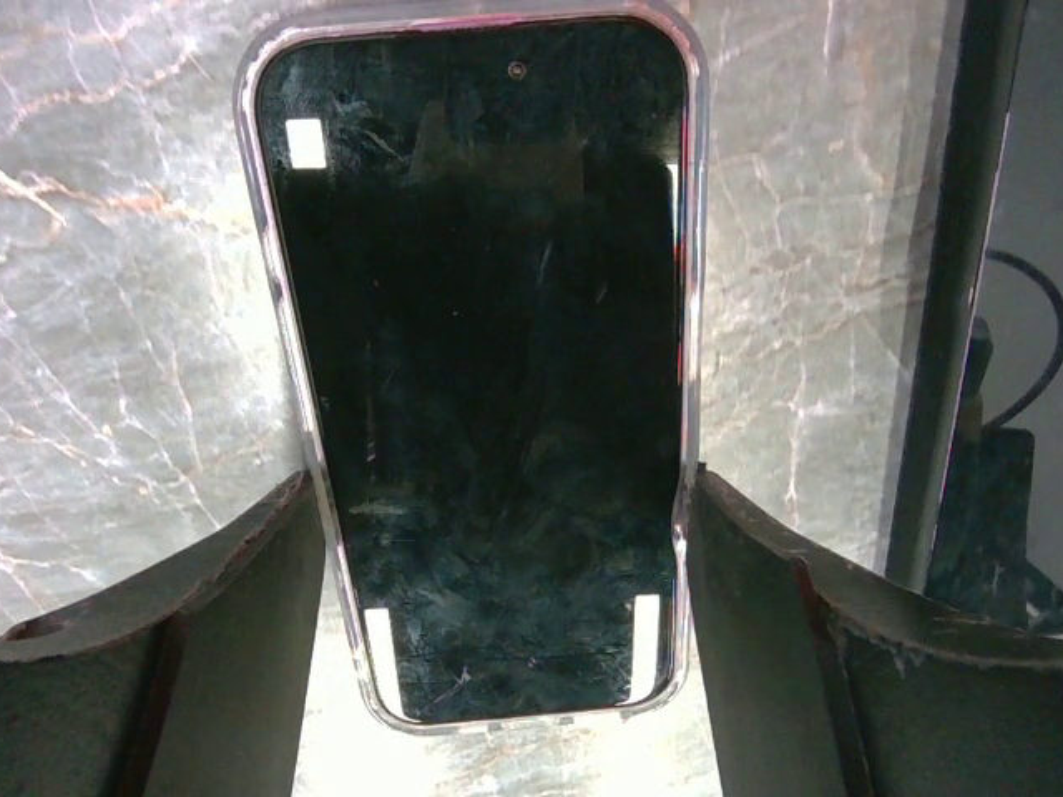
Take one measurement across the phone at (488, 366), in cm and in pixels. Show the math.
Physical span ≈ 8.1 cm
Opposite edges: (286, 366), (700, 366)
Span in pixels = 700 - 286 = 414 px
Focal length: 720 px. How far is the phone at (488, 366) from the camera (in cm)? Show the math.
Depth = focal length · physical span / span in pixels = 720 · 8.1 / 414 = 14.1 cm
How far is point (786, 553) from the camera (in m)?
0.099
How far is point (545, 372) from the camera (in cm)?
13.7
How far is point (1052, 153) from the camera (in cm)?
13.4
